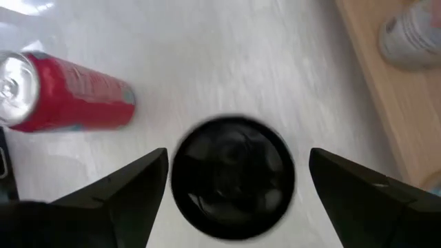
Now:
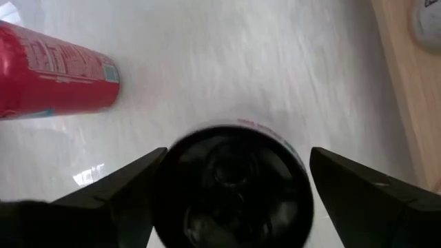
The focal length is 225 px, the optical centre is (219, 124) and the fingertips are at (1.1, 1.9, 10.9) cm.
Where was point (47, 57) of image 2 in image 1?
[79, 82]
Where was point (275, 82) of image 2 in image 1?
[271, 99]
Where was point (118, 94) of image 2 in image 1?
[132, 114]
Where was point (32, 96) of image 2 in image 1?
[67, 112]
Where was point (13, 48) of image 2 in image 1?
[56, 74]
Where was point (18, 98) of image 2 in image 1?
[57, 114]
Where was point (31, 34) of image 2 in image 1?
[69, 64]
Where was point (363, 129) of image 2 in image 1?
[353, 137]
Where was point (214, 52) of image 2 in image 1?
[217, 77]
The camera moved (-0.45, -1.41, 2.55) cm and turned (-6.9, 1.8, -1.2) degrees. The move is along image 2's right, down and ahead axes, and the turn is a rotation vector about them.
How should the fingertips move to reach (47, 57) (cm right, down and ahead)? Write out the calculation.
Match in image 1: (79, 82)
Lens distortion: small
Without the rotation = (79, 82) rotated by (6.9, -1.8, 1.2) degrees = (66, 49)
Shift in x = 66 - 47 = 19 px
Pixels from centre = 66 - 219 = -153 px
Depth = (focal length * move right - pixels from centre * move ahead) / shift = (225 * (-0.45) - (-153) * 2.55) / 19 = (-101.25 - (-390.15)) / 19 = 288.9 / 19 = 15.2 cm
Right of the camera: about -11.9 cm
Down from the camera: about -4.6 cm
From the fingertips = (right, down, depth) - fingertips = (-11.9, -4.6, 15.2) - (1.1, 1.9, 10.9) = (-13.0, -6.5, 4.3) cm
Is that point where the fingertips would close? no
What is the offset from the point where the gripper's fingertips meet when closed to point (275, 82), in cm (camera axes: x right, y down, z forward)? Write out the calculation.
Match in image 1: (271, 99)
Lens distortion: small
Without the rotation = (271, 99) rotated by (6.9, -1.8, 1.2) degrees = (265, 72)
Shift in x = 265 - 275 = -10 px
Pixels from centre = 265 - 219 = 46 px
Depth = (focal length * move right - pixels from centre * move ahead) / shift = (225 * (-0.45) - 46 * 2.55) / (-10) = (-101.25 - 117.3) / (-10) = -218.55 / (-10) = 21.9 cm
Right of the camera = (x - centre x) * depth / focal length = (275 - 219) * 21.9 / 225 = 5.5 cm
Down from the camera = (y - centre y) * depth / focal length = (82 - 124) * 21.9 / 225 = -4.1 cm
From the fingertips = (right, down, depth) - fingertips = (5.5, -4.1, 21.9) - (1.1, 1.9, 10.9) = (4.4, -6.0, 11.0) cm
Is that point where the fingertips would close? no
